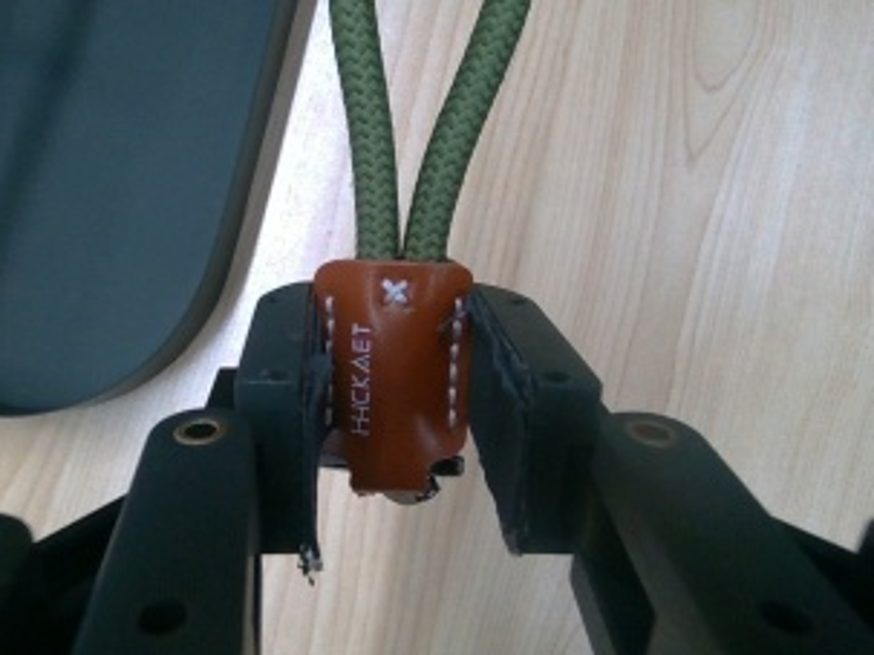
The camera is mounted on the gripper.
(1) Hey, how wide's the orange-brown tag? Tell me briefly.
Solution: Approximately 2.1 cm.
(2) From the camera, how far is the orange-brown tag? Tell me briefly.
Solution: Roughly 9.4 cm.
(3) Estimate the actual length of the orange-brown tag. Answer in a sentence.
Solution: I make the orange-brown tag about 3.5 cm.
